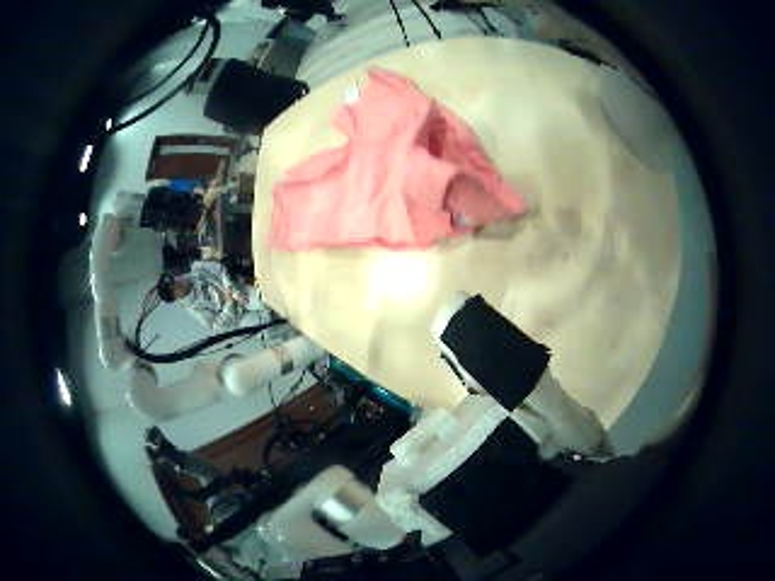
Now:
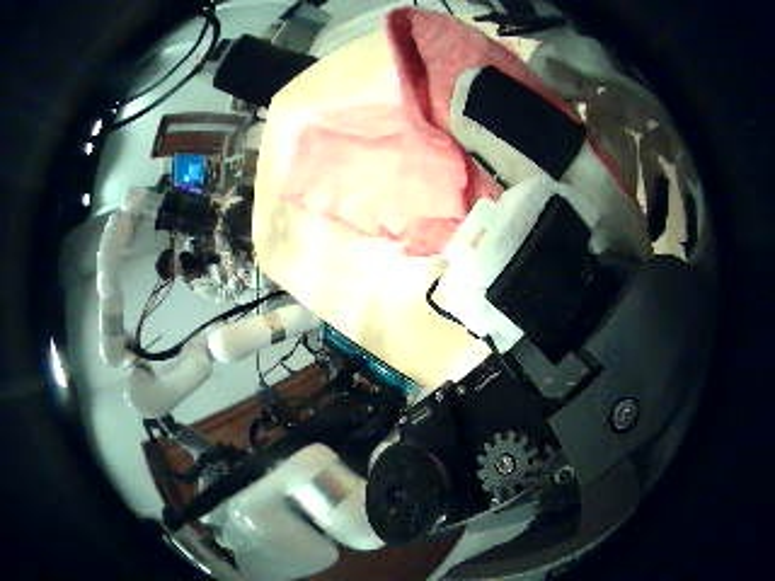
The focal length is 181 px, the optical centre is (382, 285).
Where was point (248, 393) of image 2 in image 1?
[256, 415]
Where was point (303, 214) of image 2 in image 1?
[302, 254]
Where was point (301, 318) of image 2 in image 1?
[307, 349]
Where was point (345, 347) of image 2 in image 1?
[349, 374]
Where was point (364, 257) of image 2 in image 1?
[362, 299]
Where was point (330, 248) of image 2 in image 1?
[330, 288]
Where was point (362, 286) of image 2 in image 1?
[362, 324]
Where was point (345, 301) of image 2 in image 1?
[347, 335]
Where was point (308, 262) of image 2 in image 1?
[310, 299]
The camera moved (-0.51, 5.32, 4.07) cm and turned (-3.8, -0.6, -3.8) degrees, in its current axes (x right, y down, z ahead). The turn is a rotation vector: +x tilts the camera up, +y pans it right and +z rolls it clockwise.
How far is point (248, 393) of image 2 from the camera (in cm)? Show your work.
In image 1: (256, 415)
Lens distortion: too large to triangulate
Depth by eye ≈ 120.1 cm
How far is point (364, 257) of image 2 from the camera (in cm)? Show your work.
In image 1: (362, 299)
Lens distortion: small
Without the rotation = (362, 299) rotated by (3.8, 0.6, 3.8) degrees = (363, 286)
Disparity in y = 286 - 257 = 29 px
Pixels from centre = 286 - 285 = 1 px
Depth = (focal length · move down - pixels from centre · move ahead) / disparity = (181 · 5.32 - 1 · 4.07) / 29 = (962.92 - 4.07) / 29 = 958.85 / 29 = 33.1 cm
